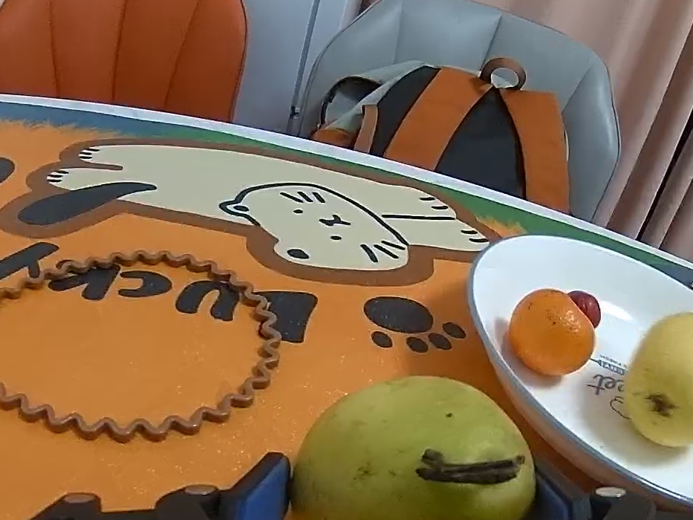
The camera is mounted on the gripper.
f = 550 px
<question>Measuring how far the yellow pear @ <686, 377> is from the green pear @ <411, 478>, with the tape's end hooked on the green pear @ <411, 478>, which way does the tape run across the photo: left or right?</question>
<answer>right</answer>
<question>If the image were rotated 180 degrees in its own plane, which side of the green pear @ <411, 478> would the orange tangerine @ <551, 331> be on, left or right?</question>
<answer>left</answer>
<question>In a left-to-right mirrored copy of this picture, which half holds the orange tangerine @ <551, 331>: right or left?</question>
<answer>left</answer>
